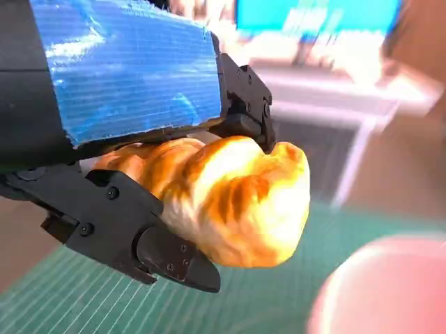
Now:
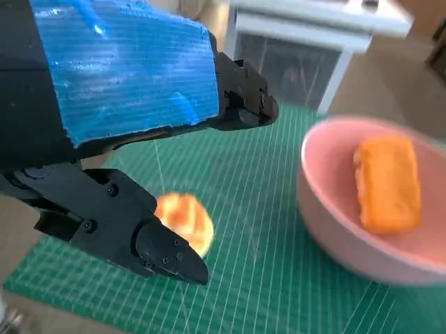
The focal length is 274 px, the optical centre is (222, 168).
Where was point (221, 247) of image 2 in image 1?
out of view
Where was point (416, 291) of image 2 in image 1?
out of view
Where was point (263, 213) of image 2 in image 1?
out of view
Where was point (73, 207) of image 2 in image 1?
on the gripper
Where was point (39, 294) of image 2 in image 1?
out of view
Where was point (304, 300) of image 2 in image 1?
out of view
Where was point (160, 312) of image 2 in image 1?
out of view
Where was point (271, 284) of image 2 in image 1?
out of view
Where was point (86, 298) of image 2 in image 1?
out of view
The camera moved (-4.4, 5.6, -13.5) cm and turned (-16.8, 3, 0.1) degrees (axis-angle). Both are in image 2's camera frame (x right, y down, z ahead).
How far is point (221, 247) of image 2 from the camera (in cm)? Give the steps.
In image 1: out of view, so can't triangulate
Estimated depth ≈ 29.0 cm
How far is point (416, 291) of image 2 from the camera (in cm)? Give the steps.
In image 1: out of view, so can't triangulate
Estimated depth ≈ 27.8 cm
